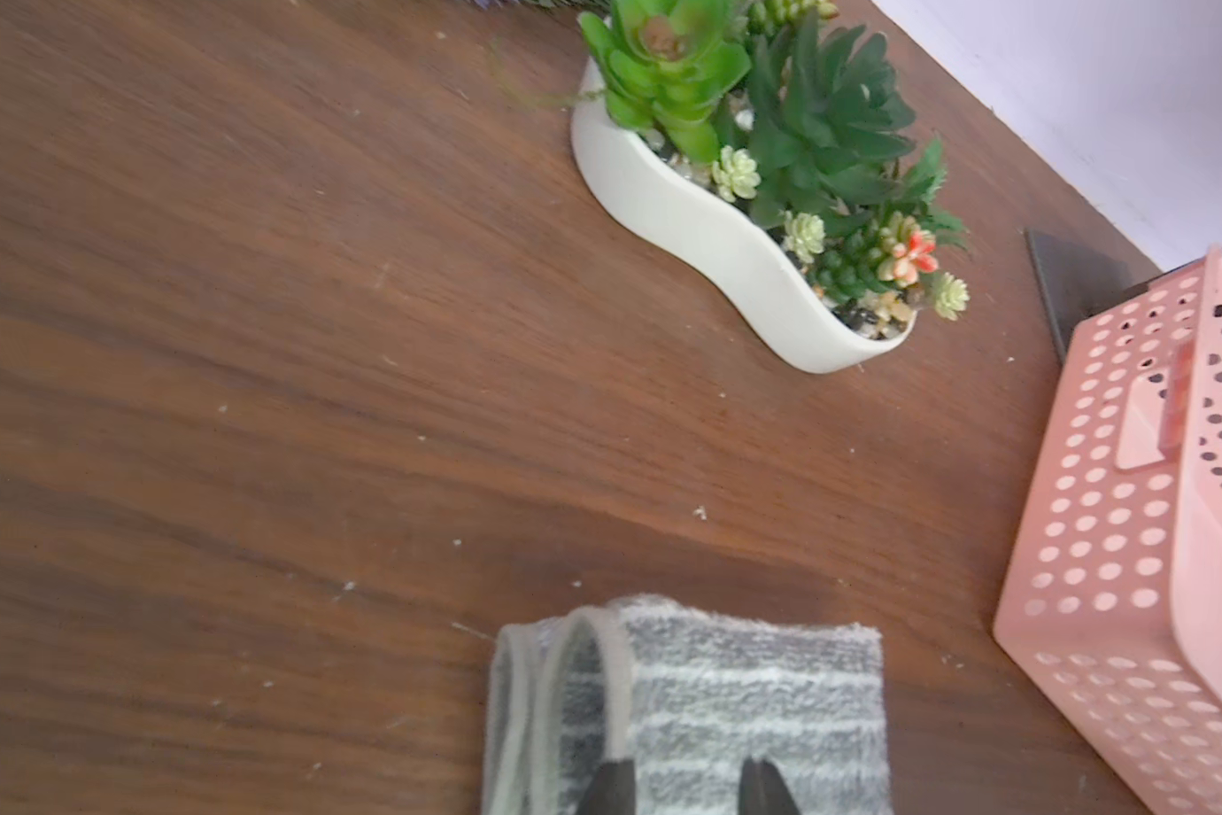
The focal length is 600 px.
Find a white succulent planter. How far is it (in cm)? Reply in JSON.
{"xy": [648, 198], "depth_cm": 22.0}
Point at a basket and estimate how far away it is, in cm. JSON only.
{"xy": [1221, 619], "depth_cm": 41.9}
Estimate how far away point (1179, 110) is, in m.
0.451
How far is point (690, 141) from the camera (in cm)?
20.4
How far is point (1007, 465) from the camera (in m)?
0.328
